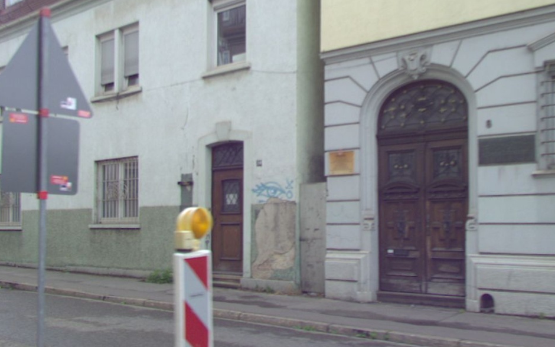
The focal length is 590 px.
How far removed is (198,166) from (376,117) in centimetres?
421

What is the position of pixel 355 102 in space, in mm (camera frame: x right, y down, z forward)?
(1403, -1226, 10529)

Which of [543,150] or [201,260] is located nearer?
[543,150]

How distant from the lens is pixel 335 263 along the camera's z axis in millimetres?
10451

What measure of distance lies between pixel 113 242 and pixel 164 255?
1939 millimetres

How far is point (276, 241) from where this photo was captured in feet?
37.2

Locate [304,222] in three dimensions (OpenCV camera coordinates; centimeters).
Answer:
(53, 91, 1111)

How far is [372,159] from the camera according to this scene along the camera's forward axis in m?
10.4

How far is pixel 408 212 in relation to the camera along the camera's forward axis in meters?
10.1

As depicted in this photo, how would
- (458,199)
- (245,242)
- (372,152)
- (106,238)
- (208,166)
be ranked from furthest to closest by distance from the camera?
(106,238) > (208,166) > (245,242) > (372,152) > (458,199)

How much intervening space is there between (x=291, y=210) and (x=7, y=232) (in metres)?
10.7

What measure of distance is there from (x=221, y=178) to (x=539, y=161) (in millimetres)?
6441

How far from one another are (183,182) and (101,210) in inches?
135

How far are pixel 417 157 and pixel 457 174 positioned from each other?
752 millimetres

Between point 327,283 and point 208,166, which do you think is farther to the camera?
point 208,166

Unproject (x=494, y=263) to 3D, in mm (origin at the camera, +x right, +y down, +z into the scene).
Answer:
(3276, 1322, 8753)

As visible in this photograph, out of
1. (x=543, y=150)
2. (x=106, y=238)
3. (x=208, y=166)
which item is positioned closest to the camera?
(x=543, y=150)

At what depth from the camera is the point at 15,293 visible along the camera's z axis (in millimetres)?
11764

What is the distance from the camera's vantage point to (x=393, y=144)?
406 inches

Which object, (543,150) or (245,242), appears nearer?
(543,150)

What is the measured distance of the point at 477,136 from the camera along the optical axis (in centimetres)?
923

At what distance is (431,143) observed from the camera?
32.6 ft

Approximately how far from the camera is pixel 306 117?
11447mm
